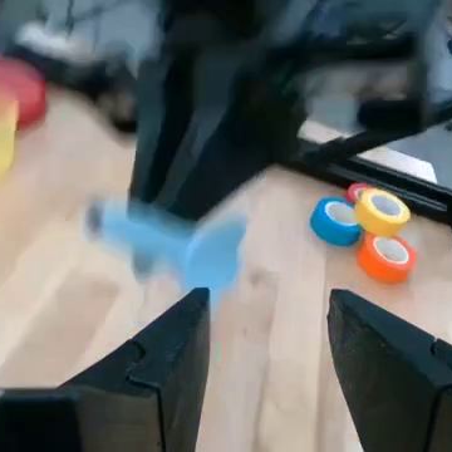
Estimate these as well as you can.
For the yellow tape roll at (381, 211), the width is 57mm.
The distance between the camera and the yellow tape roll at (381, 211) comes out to 486mm.
